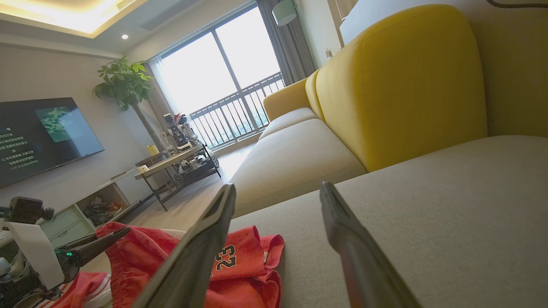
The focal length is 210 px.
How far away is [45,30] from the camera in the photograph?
232.8 centimetres

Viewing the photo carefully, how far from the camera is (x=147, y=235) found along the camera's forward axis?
33.7 cm

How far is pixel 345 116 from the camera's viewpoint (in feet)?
2.445

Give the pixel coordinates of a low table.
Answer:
(179, 162)

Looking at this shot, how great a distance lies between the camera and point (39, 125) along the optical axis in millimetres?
2095

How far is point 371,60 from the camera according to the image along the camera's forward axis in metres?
0.523

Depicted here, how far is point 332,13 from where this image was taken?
1586mm

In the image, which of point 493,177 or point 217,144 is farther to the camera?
point 217,144

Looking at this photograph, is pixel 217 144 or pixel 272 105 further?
pixel 217 144

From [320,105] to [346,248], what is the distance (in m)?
1.758

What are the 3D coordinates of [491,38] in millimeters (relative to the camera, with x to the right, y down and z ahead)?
(485, -297, 440)

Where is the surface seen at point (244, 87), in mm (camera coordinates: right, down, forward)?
(-556, -1557, 3942)

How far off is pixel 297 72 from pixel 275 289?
3.797 metres

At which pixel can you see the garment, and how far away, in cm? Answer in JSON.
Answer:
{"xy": [240, 261], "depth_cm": 29.0}

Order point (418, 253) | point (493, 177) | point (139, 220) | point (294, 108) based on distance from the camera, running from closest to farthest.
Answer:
point (418, 253) → point (493, 177) → point (139, 220) → point (294, 108)

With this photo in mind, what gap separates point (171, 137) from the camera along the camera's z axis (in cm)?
298.0

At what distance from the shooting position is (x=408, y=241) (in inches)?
10.14

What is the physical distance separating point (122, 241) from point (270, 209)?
28.6 cm

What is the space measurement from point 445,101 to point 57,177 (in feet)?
10.592
